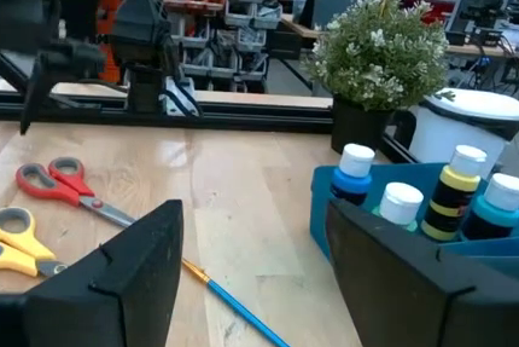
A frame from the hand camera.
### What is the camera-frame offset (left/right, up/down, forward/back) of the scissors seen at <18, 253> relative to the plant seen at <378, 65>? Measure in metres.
0.360 metres left, then 0.186 metres down, then 0.148 metres back.

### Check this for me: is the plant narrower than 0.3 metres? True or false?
True.

